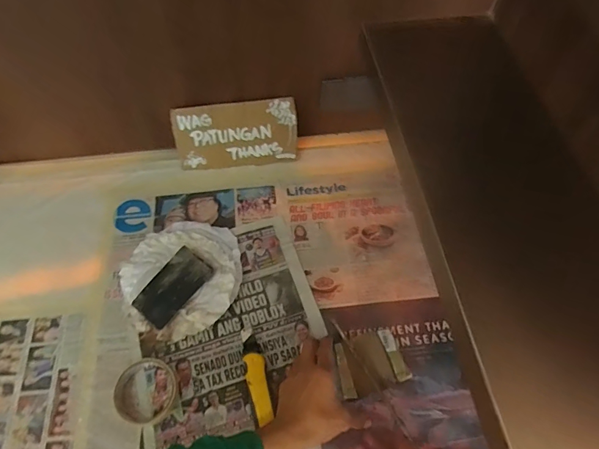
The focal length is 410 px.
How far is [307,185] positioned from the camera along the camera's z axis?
0.750 meters

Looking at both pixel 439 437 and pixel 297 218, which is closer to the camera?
pixel 439 437

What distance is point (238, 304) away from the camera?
632 mm

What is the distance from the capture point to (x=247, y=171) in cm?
76.3

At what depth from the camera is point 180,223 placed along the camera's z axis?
0.681 m

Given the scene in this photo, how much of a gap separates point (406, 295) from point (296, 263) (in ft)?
0.585

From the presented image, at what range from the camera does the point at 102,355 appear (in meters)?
0.590

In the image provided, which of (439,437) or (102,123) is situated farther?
(102,123)

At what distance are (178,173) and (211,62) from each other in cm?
21.1

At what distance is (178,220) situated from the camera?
69.7 cm

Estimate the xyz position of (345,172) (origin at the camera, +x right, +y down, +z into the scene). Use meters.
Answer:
(0.084, -0.097, 0.766)

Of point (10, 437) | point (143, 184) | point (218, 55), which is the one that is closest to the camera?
point (10, 437)

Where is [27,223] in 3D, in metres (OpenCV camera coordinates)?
(-0.468, -0.002, 0.675)

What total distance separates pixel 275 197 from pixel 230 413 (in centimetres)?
35.5

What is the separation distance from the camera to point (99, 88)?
0.713 meters

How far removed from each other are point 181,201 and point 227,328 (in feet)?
0.824

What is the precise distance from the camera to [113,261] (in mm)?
661

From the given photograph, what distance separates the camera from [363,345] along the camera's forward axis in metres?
0.602

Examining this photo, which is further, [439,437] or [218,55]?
[218,55]

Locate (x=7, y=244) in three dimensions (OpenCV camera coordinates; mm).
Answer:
(-491, 33, 660)

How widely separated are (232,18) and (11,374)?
61.8 centimetres

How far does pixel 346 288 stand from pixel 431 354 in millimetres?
154

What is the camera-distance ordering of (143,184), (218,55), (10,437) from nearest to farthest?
(10,437) < (218,55) < (143,184)
